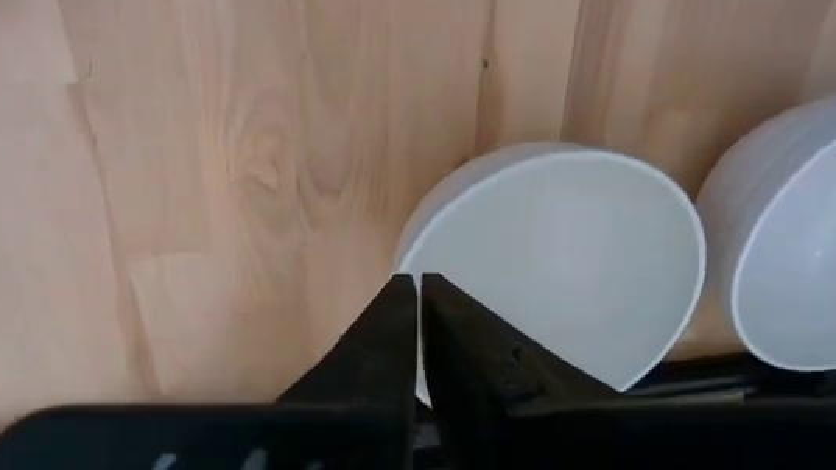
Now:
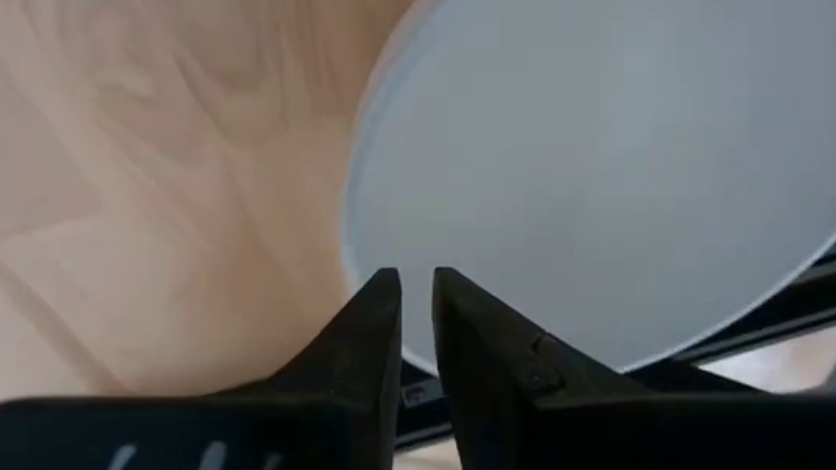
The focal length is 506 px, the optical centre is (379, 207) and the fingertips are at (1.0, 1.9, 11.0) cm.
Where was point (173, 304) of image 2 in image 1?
[228, 337]
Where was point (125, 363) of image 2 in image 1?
[174, 378]
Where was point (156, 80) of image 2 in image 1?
[280, 179]
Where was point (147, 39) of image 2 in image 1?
[286, 155]
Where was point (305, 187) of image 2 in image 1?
[347, 267]
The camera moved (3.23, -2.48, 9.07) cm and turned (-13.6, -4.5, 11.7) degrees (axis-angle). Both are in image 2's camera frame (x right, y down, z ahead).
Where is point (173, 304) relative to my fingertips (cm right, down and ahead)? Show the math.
Match in image 1: (228, 337)
Lens distortion: small
Corrected for the turn = (228, 337) rotated by (13.6, 4.5, -11.7) degrees = (291, 236)
Shift in x = 291 - 173 = 118 px
Pixels from centre = 291 - 379 = -88 px
Depth = (focal length × move right - pixels from centre × move ahead) / shift = (506 × 3.23 - (-88) × 9.07) / 118 = (1634.38 - (-798.16)) / 118 = 2432.54 / 118 = 20.6 cm
Right of the camera = (x - centre x) × depth / focal length = (173 - 379) × 20.6 / 506 = -8.4 cm
Down from the camera = (y - centre y) × depth / focal length = (304 - 207) × 20.6 / 506 = 3.9 cm
From the fingertips = (right, down, depth) - fingertips = (-8.4, 3.9, 20.6) - (1.0, 1.9, 11.0) = (-9.4, 2.0, 9.6) cm
Between the fingers? no
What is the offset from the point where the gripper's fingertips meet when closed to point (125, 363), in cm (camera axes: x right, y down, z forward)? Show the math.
Match in image 1: (174, 378)
Lens distortion: small
Corrected for the turn = (174, 378) rotated by (13.6, 4.5, -11.7) degrees = (253, 281)
Shift in x = 253 - 125 = 128 px
Pixels from centre = 253 - 379 = -126 px
Depth = (focal length × move right - pixels from centre × move ahead) / shift = (506 × 3.23 - (-126) × 9.07) / 128 = (1634.38 - (-1142.82)) / 128 = 2777.2 / 128 = 21.7 cm
Right of the camera ≈ -11.1 cm
Down from the camera ≈ 6.7 cm
From the fingertips = (right, down, depth) - fingertips = (-11.1, 6.7, 21.7) - (1.0, 1.9, 11.0) = (-12.1, 4.8, 10.7) cm
Between the fingers? no
